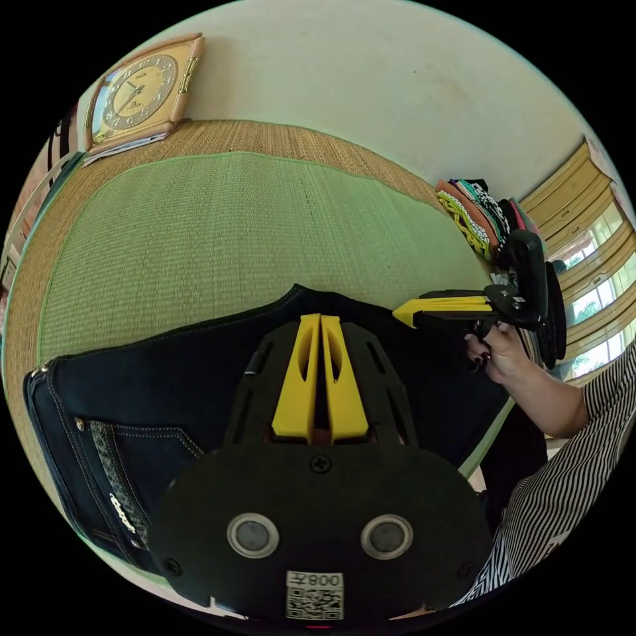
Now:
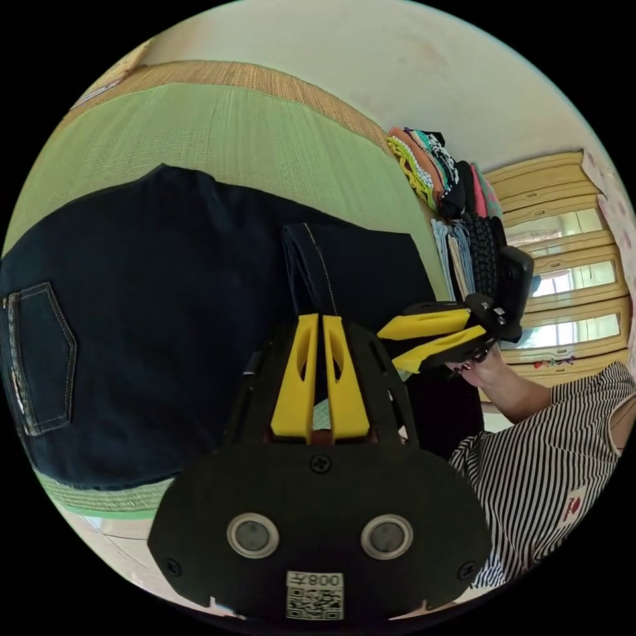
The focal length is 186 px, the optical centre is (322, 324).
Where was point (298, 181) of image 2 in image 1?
[407, 285]
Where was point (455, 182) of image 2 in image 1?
[507, 232]
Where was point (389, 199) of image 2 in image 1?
[463, 271]
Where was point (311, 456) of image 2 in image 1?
on the gripper
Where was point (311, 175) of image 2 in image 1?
[413, 274]
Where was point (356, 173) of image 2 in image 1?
[437, 255]
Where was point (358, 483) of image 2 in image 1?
on the gripper
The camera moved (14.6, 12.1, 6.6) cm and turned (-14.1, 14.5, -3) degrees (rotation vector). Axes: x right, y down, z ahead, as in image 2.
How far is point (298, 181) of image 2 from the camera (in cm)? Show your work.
Same point in image 1: (407, 285)
Lens distortion: too large to triangulate
Estimated depth ≈ 31.8 cm
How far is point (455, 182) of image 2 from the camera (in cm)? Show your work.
Same point in image 1: (507, 232)
Lens distortion: too large to triangulate
Estimated depth ≈ 59.4 cm
